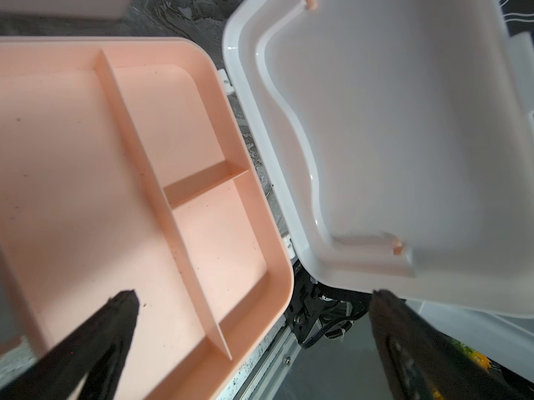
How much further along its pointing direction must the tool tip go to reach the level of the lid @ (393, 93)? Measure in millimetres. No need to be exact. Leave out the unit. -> 89
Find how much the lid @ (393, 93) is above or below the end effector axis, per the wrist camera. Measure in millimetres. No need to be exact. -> up: 59
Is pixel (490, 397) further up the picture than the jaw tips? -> no
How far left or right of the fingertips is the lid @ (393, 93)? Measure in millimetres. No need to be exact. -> right: 82
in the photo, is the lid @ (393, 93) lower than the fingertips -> no
